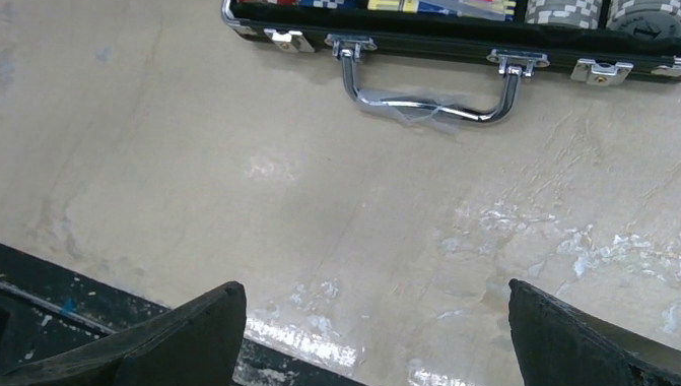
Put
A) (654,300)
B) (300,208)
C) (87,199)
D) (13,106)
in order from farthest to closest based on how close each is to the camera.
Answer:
(13,106)
(87,199)
(300,208)
(654,300)

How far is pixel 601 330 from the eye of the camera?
9.1 centimetres

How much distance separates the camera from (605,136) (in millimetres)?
254

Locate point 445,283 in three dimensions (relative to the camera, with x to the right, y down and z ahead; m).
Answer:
(0.067, 0.058, 0.274)

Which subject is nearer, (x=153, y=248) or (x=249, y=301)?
(x=249, y=301)

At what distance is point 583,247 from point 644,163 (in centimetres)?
6.1

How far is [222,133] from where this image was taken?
0.345m

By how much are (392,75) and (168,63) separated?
0.185 metres

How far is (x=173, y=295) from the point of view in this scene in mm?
341

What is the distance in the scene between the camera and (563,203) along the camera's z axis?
257 mm

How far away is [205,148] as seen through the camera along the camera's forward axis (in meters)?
0.348

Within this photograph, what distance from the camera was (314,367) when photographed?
29.6cm

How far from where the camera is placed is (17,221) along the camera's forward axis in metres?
0.403

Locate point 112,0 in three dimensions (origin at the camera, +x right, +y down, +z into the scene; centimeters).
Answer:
(-19.2, -16.2, 39.9)

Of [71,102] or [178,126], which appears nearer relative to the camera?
[178,126]

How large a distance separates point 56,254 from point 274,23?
266mm

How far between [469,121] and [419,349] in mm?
149

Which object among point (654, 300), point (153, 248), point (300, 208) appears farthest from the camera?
point (153, 248)

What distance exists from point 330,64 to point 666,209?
235mm

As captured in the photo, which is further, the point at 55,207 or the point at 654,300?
the point at 55,207

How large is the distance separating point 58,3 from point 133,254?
239mm

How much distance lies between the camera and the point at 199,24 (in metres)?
0.365

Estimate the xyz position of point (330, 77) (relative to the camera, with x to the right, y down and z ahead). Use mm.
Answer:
(-6, -81, 320)
